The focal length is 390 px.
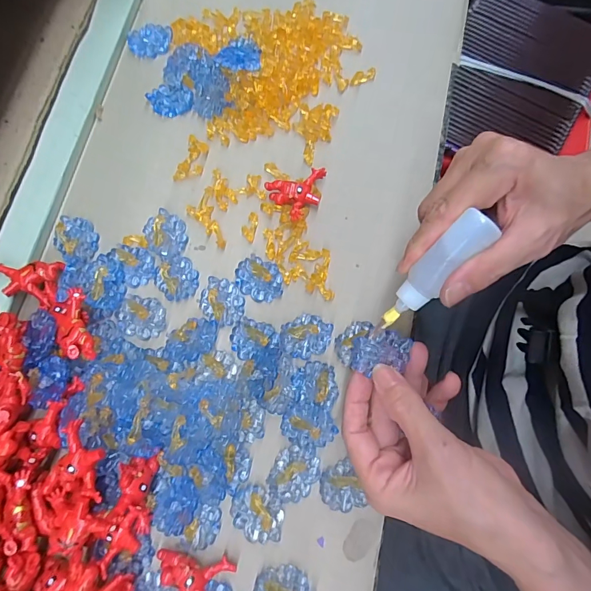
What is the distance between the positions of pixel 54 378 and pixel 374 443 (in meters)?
0.213

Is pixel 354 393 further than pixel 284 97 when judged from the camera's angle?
No

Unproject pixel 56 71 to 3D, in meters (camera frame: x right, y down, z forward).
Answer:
(-0.195, -0.182, 0.320)

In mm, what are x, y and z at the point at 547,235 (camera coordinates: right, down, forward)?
(131, -31, 205)

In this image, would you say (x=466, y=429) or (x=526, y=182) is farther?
(x=466, y=429)

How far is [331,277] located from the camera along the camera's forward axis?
0.988 ft

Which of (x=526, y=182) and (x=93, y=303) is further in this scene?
(x=93, y=303)

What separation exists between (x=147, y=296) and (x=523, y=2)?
29.53 inches

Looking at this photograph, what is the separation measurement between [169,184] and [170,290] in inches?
3.56

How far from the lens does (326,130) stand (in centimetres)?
32.3

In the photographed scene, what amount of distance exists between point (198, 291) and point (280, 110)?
0.547 feet

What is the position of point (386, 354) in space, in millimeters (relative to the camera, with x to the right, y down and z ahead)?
(57, 37, 249)

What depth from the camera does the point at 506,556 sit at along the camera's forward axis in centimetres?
20.2

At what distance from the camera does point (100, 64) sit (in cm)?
33.5

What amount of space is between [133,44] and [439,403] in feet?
1.244

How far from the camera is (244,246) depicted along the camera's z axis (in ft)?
1.019

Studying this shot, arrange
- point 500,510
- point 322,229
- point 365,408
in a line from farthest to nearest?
point 322,229
point 365,408
point 500,510

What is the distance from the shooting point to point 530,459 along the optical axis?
0.318m

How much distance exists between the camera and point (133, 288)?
0.300 metres

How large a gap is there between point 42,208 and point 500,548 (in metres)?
0.374

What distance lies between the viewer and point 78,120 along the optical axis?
0.320m

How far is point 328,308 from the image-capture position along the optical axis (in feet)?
0.978

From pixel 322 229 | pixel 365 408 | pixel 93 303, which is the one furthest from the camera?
pixel 322 229
